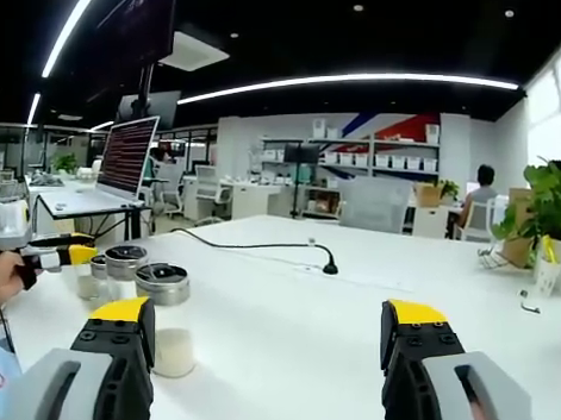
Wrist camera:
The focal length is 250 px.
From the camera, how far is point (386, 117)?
Somewhere near 477.8 cm.

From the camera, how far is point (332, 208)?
Somewhere near 514.6 cm.

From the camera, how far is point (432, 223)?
Somewhere near 249.0 cm.

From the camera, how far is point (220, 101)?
Somewhere near 520.5 cm.

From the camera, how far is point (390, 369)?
Somewhere near 7.4 cm.

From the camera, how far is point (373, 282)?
Somewhere near 52.8 cm.

